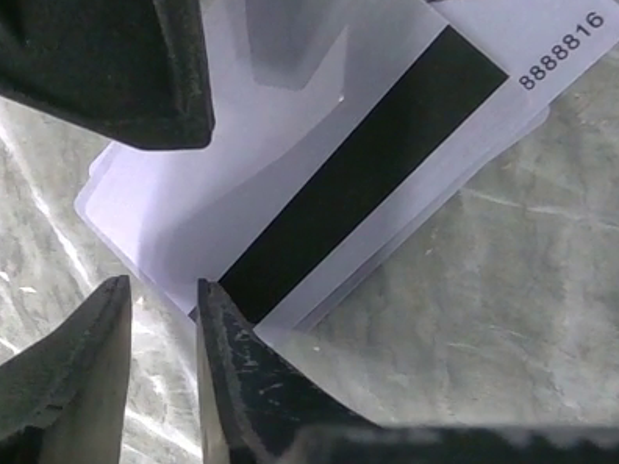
measured depth of the point at (425, 350) ... 5.8 inches
measured depth of the point at (186, 399) ... 6.7 inches
measured depth of the point at (432, 158) ... 5.1 inches
measured depth of the point at (449, 196) ... 5.3 inches
measured depth of the point at (8, 152) ... 6.4 inches
measured depth of the point at (275, 11) ... 5.2 inches
the point at (339, 80) depth estimate ... 5.2 inches
